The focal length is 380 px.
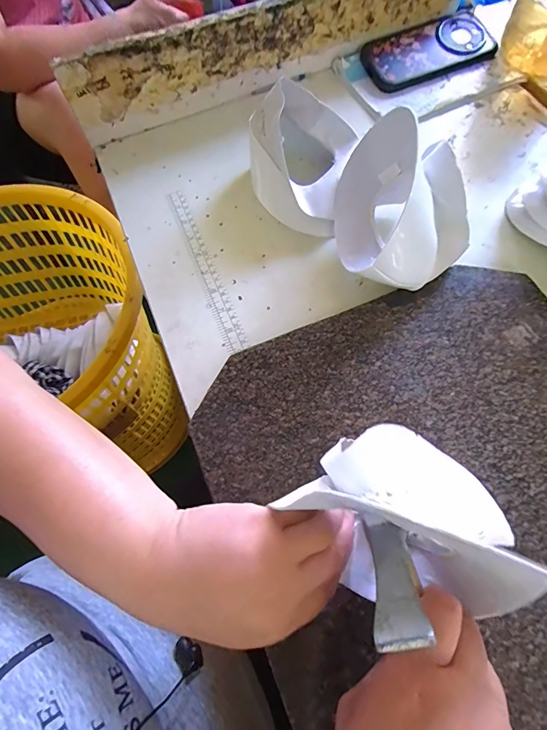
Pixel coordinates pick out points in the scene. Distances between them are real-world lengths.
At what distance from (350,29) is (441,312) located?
42.3 cm

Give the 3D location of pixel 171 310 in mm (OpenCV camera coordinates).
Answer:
(-103, -55, 385)

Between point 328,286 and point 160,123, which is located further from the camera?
point 160,123

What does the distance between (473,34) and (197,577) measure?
707 mm

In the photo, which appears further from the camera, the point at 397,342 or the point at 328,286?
the point at 328,286

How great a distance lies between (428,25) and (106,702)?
773 millimetres

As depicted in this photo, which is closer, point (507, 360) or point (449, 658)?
point (449, 658)

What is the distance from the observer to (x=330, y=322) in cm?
35.1

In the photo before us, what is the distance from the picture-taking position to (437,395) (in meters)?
0.32

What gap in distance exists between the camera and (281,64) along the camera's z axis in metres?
0.50

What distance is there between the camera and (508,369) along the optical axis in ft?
1.06

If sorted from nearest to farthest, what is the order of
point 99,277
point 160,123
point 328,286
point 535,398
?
point 535,398, point 328,286, point 160,123, point 99,277

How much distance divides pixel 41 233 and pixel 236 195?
503 millimetres

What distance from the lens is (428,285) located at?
0.36 m

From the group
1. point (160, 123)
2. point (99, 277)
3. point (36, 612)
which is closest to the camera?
point (36, 612)

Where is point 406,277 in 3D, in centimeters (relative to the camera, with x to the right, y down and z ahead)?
(11.8, -7.7, 33.5)

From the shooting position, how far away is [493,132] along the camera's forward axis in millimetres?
461

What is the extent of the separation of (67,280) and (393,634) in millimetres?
911

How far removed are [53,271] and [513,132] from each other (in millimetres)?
848

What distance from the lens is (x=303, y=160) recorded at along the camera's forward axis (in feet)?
1.49

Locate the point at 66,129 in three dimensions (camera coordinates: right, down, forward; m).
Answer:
(-0.407, -0.462, 0.747)

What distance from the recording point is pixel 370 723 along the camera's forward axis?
17.2 centimetres

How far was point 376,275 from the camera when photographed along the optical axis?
33.5cm
